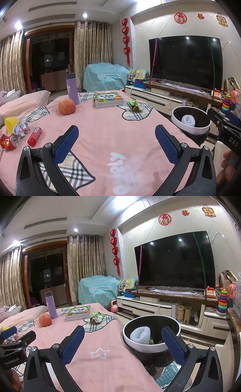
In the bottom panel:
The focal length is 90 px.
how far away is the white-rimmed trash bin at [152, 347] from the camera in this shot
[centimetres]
20.6 cm
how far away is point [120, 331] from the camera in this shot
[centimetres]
35.1 cm
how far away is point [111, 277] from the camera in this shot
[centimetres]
220.3 cm
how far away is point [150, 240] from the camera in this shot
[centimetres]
134.3 cm
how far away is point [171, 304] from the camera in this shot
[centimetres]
102.4 cm
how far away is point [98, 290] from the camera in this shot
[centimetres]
187.6 cm
